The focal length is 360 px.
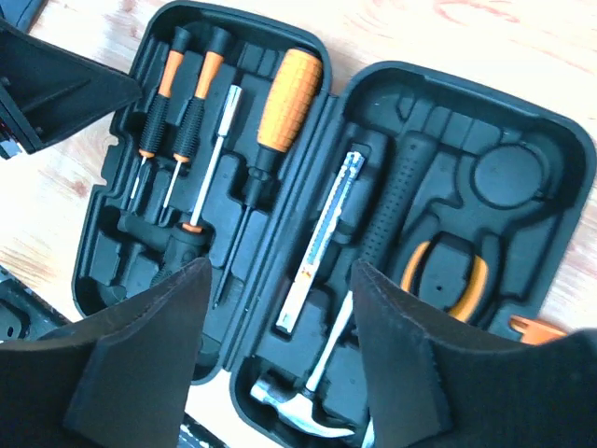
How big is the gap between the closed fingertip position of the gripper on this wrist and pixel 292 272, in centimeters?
9.3

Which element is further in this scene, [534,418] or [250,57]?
[250,57]

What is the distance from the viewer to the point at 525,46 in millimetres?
216

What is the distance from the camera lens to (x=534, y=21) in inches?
8.43

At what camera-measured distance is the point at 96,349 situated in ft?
0.22

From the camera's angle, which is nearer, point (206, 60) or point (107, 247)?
point (206, 60)

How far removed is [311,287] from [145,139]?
0.16m

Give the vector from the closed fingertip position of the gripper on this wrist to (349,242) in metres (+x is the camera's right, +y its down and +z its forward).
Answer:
(0.041, -0.006, 0.088)

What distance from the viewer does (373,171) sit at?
22.4 cm

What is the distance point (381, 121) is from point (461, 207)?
0.07m

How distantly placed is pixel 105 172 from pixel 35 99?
6.7 cm

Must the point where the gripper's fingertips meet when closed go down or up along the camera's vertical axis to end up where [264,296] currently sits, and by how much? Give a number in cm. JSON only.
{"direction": "down", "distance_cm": 3.0}

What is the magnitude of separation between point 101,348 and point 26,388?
0.62 inches

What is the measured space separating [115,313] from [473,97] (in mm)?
200

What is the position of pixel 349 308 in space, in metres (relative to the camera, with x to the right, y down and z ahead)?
(0.035, 0.056, 0.236)

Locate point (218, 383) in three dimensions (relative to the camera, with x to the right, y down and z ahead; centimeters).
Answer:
(-6.2, 12.9, 28.9)

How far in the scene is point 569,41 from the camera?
0.21 metres

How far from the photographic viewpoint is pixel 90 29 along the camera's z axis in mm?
307

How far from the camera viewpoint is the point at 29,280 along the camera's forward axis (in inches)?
13.53

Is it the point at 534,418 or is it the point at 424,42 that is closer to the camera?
the point at 534,418

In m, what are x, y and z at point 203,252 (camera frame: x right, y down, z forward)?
(-0.066, 0.022, 0.261)

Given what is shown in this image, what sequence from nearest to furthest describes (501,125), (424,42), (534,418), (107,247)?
(534,418)
(501,125)
(424,42)
(107,247)

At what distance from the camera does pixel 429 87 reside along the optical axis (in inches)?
8.25

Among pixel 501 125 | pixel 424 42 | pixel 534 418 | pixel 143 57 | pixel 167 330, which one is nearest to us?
pixel 534 418

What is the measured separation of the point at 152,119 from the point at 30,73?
7.4cm

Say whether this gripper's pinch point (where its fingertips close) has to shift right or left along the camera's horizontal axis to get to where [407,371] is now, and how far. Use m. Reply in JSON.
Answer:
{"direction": "right", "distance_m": 0.031}

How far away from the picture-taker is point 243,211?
0.819 feet
